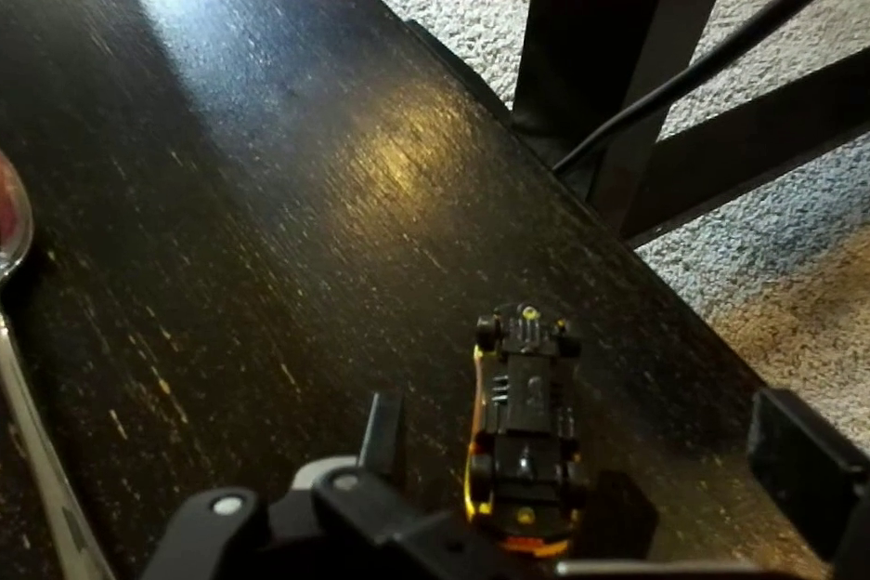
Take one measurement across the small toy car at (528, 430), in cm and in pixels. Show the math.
Actual size ≈ 2.8 cm
Edge pixels: (471, 426), (574, 434)
Size in pixels = sqrt((574 - 471)^2 + (434 - 426)^2) = 103 px
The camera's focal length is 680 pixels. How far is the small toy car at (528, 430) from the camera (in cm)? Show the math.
Distance from the camera = focal length * actual size / size in pixels = 680 * 2.8 / 103 = 18.5 cm
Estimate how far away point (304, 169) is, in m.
0.24
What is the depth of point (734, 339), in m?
0.70
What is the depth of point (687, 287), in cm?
72.8
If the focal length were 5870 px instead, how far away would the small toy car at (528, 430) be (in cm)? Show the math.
Distance from the camera = focal length * actual size / size in pixels = 5870 * 2.8 / 103 = 159.6 cm
